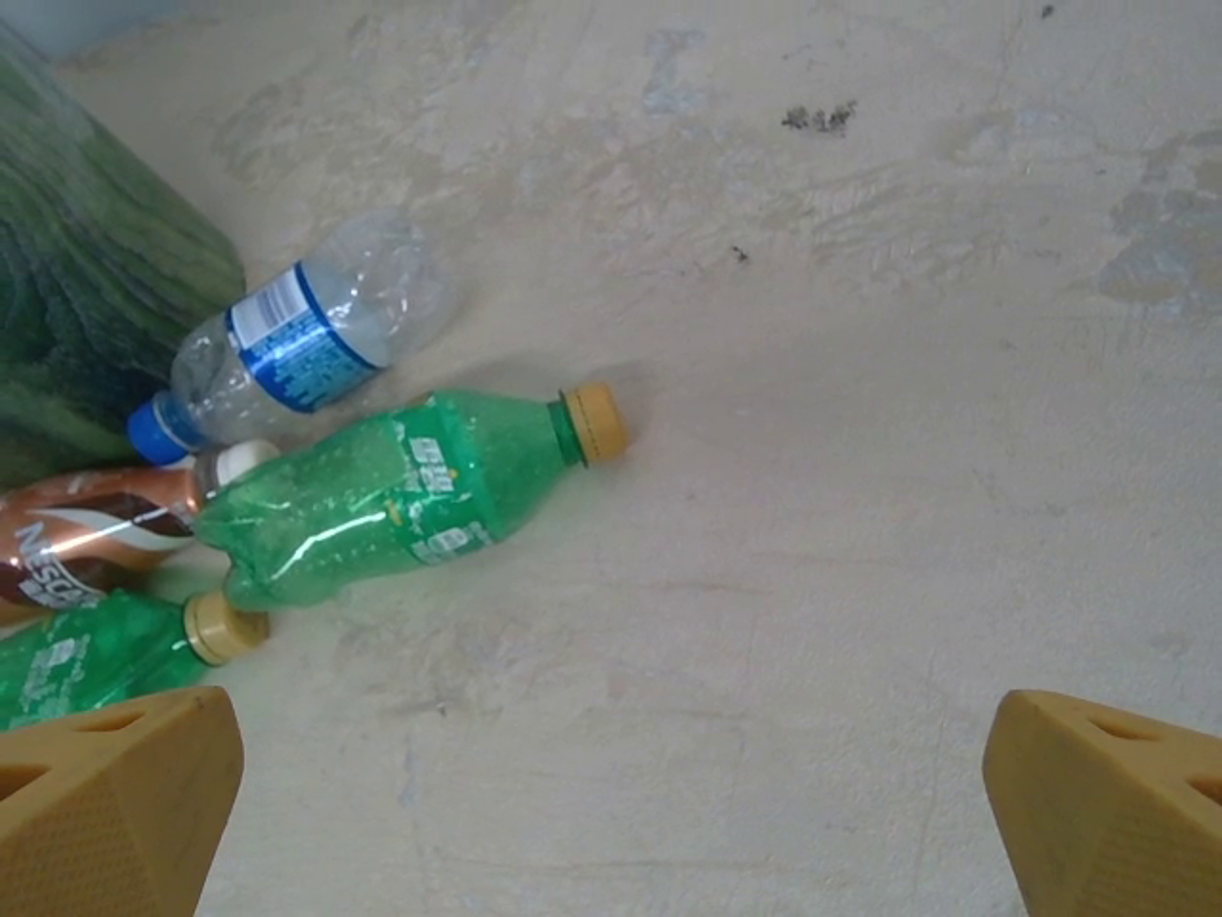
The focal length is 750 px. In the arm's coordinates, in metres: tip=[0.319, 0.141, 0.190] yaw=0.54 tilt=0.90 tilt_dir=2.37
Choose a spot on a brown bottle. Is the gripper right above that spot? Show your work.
Brown bottle: pixel (83, 533)
Going straight down, the gripper lands at: (775, 750)
Offset right in the image ~ -0.272 m
Offset up in the image ~ 0.083 m
Image right, in the arm's axes = (cos(yaw), sin(yaw)) = (cos(0.54), sin(0.54)) = (0.858, 0.514)
Image up, in the arm's axes = (-sin(yaw), cos(yaw)) = (-0.514, 0.858)
Move = offset right * image right + offset up * image up = -0.272 * (0.858, 0.514) + 0.083 * (-0.514, 0.858) = (-0.276, -0.069) m
Goal = tip + move = (0.319, 0.141) + (-0.276, -0.069) = (0.043, 0.072) m
Distance to move = sqrt((-0.276)**2 + (-0.069)**2) = 0.284 m
Lined up (within 0.02 m)? 0.284 >= 0.02, so no
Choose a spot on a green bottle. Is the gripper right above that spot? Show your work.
Green bottle: pixel (430, 482)
Going straight down, the gripper lands at: (775, 750)
Offset right in the image ~ -0.106 m
Offset up in the image ~ 0.087 m
Image right, in the arm's axes = (cos(yaw), sin(yaw)) = (cos(0.54), sin(0.54)) = (0.858, 0.514)
Image up, in the arm's axes = (-sin(yaw), cos(yaw)) = (-0.514, 0.858)
Move = offset right * image right + offset up * image up = -0.106 * (0.858, 0.514) + 0.087 * (-0.514, 0.858) = (-0.136, 0.020) m
Goal = tip + move = (0.319, 0.141) + (-0.136, 0.020) = (0.183, 0.161) m
Distance to move = sqrt((-0.136)**2 + 0.020**2) = 0.137 m
Lined up (within 0.02 m)? 0.137 >= 0.02, so no
